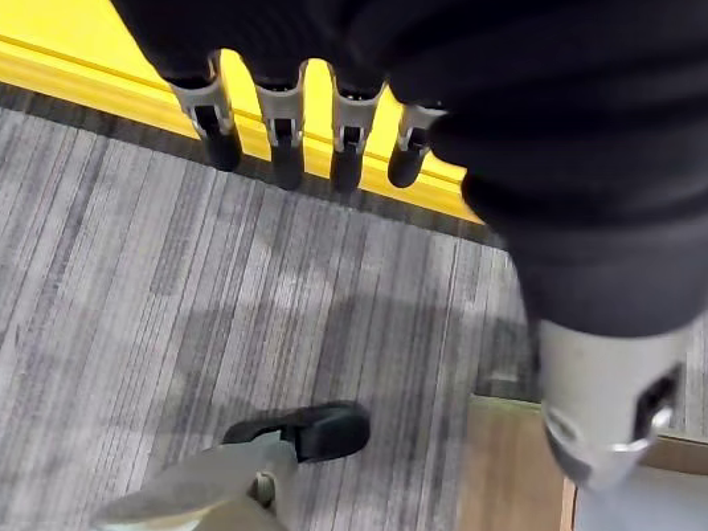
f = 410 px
Prompt: Looking at this photo, what's the depth of the surface at 549,66? Use a full sentence.
Response: The z-distance from the camera to the surface at 549,66 is 2in.

Prompt: Looking at this photo, what's the depth of the surface at 495,175? Use a full sentence.
Response: The z-distance from the camera to the surface at 495,175 is 3in.

Prompt: Looking at this photo, what's the depth of the surface at 264,265? Use a full sentence.
Response: The z-distance from the camera to the surface at 264,265 is 22in.

Prompt: Looking at this photo, what's the depth of the surface at 422,485? Use a full sentence.
Response: The z-distance from the camera to the surface at 422,485 is 22in.

Prompt: Looking at this photo, what's the depth of the surface at 101,339? Use a full sentence.
Response: The z-distance from the camera to the surface at 101,339 is 20in.

Prompt: Looking at this photo, what's the depth of the surface at 389,513? Use a full sentence.
Response: The z-distance from the camera to the surface at 389,513 is 22in.

